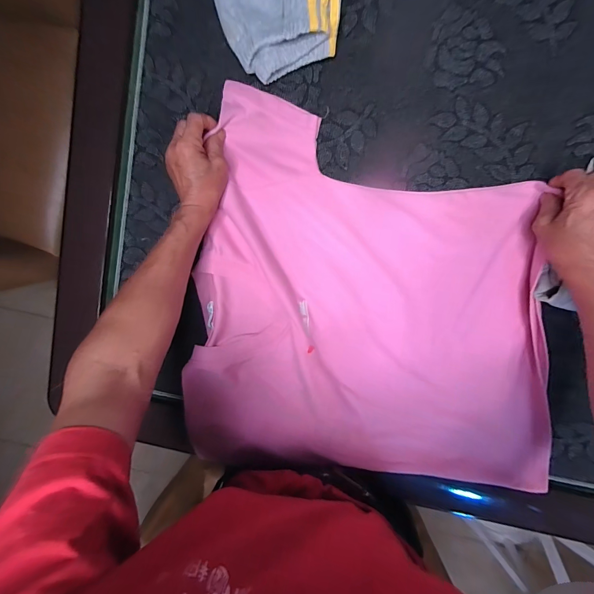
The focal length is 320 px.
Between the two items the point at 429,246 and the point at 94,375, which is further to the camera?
the point at 429,246

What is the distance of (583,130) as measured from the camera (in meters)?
0.39

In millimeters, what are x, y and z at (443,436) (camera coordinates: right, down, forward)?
(200, 191, 455)

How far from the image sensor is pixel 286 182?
0.41m

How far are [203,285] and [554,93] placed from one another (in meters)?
0.48

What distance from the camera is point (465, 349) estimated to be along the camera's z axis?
43.4 cm

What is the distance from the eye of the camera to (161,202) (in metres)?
0.42

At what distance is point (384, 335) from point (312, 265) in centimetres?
13.5

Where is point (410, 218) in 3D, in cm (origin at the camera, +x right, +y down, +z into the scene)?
(14.2, -10.0, 40.7)

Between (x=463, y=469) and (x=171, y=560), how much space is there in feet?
1.32

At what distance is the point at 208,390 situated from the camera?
428 millimetres

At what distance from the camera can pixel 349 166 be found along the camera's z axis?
1.341 feet

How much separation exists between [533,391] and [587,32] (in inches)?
16.74

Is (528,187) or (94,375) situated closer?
(94,375)

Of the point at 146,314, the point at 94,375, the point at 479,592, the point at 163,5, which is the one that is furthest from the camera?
the point at 479,592

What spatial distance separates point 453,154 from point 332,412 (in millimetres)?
365

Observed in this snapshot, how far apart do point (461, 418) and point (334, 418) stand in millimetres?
173

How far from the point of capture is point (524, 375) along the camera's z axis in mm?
429

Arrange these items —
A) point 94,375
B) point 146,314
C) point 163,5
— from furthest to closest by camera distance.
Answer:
1. point 163,5
2. point 146,314
3. point 94,375

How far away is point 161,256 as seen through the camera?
32.8 centimetres

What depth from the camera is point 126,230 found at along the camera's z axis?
0.42 m

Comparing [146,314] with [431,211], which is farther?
[431,211]

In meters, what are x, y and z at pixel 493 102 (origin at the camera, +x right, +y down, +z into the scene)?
(0.234, -0.233, 0.389)
